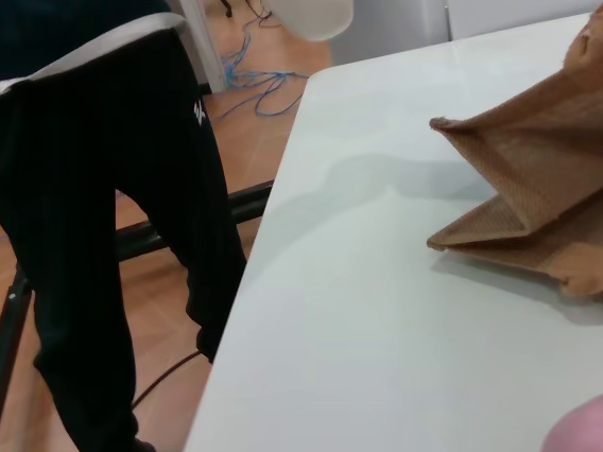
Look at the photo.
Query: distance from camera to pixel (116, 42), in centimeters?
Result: 82.1 centimeters
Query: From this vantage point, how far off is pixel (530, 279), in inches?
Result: 15.5 inches
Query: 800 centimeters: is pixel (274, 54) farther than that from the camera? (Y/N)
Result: N
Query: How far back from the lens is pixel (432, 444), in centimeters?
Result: 31.2 centimeters
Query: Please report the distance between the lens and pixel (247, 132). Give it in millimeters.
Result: 2686 millimeters
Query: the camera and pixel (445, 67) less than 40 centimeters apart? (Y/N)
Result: N
